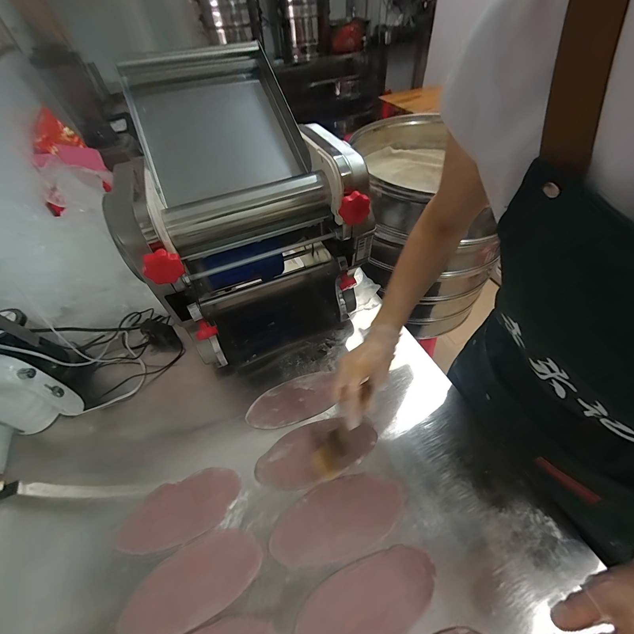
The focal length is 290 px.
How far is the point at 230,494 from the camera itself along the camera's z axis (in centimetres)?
46.1

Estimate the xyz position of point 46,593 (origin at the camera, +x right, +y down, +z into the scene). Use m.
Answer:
(-0.437, 0.447, 0.470)

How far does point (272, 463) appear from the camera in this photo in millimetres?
486

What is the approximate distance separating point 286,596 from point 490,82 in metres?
0.577

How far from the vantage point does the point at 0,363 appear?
17.85 inches

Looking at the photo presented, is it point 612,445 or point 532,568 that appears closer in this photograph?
point 612,445

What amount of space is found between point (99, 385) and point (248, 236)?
0.491 m

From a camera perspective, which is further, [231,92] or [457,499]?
[231,92]

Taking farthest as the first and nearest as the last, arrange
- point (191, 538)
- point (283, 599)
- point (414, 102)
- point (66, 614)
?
1. point (414, 102)
2. point (66, 614)
3. point (191, 538)
4. point (283, 599)

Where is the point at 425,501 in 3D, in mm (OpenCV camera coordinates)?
(165, 281, 443)

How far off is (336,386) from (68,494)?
0.589m

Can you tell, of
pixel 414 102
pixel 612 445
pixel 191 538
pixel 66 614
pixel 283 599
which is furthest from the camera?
pixel 414 102

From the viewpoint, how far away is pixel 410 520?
42.8 centimetres

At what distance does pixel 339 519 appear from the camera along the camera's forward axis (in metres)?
0.430

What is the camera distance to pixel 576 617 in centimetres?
26.8

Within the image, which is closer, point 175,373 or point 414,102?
point 175,373

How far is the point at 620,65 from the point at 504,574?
53.5cm

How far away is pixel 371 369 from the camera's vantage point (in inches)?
16.40

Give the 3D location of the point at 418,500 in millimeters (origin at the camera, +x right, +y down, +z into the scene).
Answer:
(156, 280, 444)

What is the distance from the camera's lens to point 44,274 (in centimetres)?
58.8

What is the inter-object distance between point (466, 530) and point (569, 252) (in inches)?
16.03

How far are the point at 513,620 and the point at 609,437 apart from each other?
0.841 feet

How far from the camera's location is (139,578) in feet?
1.790
